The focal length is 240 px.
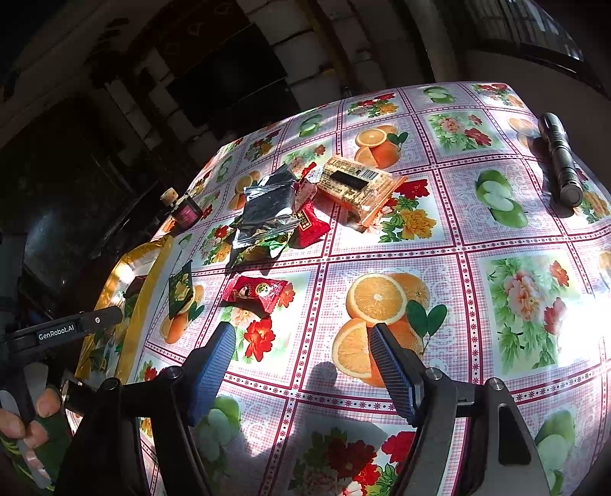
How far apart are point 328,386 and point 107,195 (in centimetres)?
368.7

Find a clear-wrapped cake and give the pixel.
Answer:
(359,187)

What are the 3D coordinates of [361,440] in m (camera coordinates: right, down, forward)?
(0.036, 0.109, 0.111)

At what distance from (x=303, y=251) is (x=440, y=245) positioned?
0.440 ft

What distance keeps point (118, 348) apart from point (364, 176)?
0.431m

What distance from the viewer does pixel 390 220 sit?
21.9cm

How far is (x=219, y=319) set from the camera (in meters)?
0.235

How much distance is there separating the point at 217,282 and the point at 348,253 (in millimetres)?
165

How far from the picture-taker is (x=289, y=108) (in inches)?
79.78

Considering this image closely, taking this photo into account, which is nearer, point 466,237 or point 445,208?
point 466,237

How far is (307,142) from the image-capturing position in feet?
1.193

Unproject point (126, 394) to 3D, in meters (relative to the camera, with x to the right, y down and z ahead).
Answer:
(-0.067, 0.050, 0.060)

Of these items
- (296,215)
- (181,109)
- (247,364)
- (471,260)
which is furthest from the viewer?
(181,109)

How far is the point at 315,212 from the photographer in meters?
0.276

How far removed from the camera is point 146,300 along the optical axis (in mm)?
291

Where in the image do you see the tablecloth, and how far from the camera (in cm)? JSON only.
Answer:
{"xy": [497, 237], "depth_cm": 14.9}

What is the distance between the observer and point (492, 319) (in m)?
0.117

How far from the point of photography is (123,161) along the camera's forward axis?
2535mm

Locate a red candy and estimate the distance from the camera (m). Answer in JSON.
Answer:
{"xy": [254, 292], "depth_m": 0.210}

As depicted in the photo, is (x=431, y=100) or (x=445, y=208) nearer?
(x=445, y=208)

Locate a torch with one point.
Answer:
[560,160]
